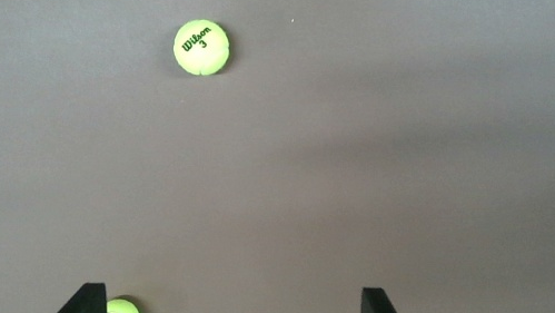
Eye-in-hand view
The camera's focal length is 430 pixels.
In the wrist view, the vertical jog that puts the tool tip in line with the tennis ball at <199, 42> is sixteen centimetres up.
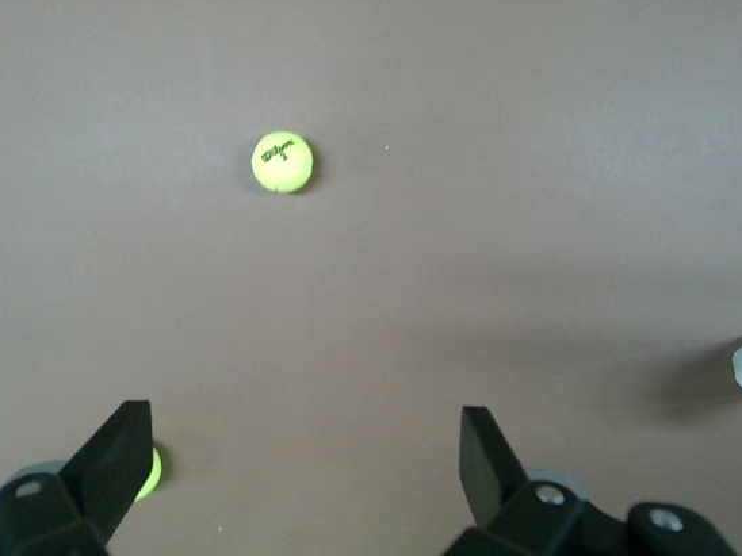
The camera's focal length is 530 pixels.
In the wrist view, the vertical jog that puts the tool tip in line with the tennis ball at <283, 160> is eleven centimetres up.
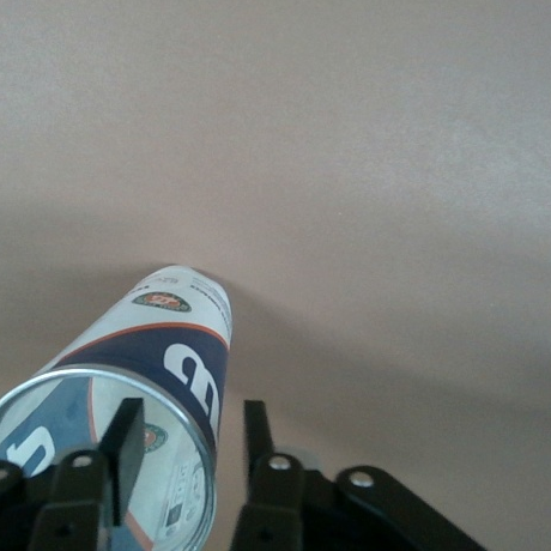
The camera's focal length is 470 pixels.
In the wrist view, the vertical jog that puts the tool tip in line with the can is three centimetres up.
